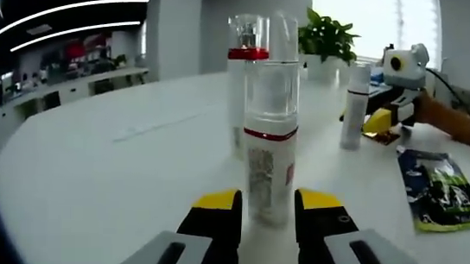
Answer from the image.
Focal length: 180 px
Would the small bottle @ (273, 80) go between two walls 5 centimetres apart? True or false? Answer: true
When you look at this picture and think about how far things are from the camera, which would you say is nearer, the small bottle @ (273, 80) or the white bottle @ (248, 28)? Answer: small bottle
